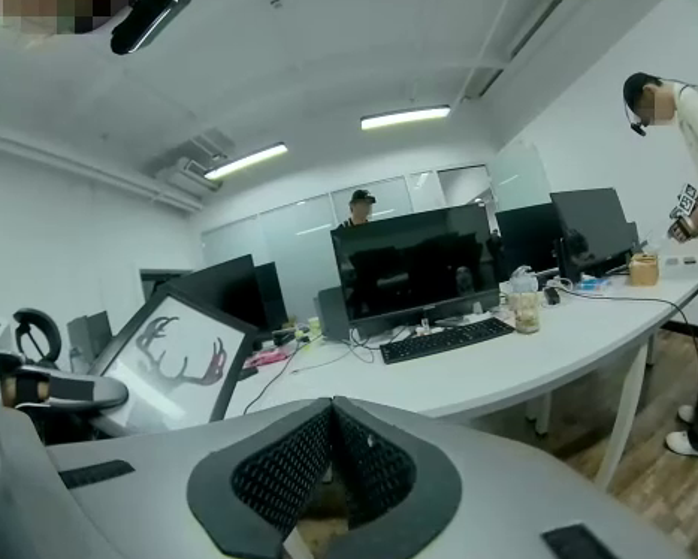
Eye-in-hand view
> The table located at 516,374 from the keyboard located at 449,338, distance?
26.9 cm
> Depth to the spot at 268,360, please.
84.1 cm
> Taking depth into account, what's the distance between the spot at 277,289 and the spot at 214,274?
40.4 cm
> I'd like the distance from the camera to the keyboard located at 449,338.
67.7 cm
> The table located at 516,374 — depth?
41.4 cm
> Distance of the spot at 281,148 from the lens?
254.1 cm
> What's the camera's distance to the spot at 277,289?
121.9 cm
